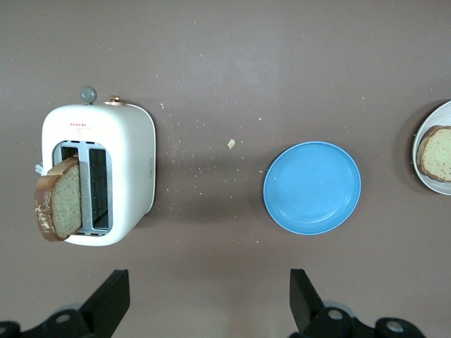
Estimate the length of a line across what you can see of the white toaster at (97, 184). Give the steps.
Physical size ≈ 22.0 cm
Edges: (96, 245), (100, 104)
Apparent size = √((100 − 96)² + (245 − 104)²) = 141 px
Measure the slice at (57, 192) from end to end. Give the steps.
Physical size ≈ 10.4 cm
Edges: (56, 165), (59, 240)
Apparent size = √((59 − 56)² + (240 − 165)²) = 75 px
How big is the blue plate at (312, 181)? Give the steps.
Physical size ≈ 19.6 cm
Edges: (263, 188), (360, 188)
Apparent size = 360 − 263 = 97 px
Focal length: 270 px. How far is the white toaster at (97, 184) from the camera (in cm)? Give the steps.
Distance from the camera = focal length × physical size ÷ apparent size = 270 × 22.0 ÷ 141 = 42.1 cm
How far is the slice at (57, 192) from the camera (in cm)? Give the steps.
Distance from the camera = focal length × physical size ÷ apparent size = 270 × 10.4 ÷ 75 = 37.4 cm
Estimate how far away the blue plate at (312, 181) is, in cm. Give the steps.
Distance from the camera = focal length × physical size ÷ apparent size = 270 × 19.6 ÷ 97 = 54.6 cm
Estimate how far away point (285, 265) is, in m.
0.618
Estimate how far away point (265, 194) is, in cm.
55.8
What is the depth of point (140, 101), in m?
0.536
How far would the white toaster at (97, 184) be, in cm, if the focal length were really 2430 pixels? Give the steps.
Distance from the camera = focal length × physical size ÷ apparent size = 2430 × 22.0 ÷ 141 = 379.1 cm
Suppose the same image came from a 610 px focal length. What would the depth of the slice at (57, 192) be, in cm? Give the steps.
Distance from the camera = focal length × physical size ÷ apparent size = 610 × 10.4 ÷ 75 = 84.6 cm
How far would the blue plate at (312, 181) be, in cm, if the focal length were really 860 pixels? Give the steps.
Distance from the camera = focal length × physical size ÷ apparent size = 860 × 19.6 ÷ 97 = 173.8 cm
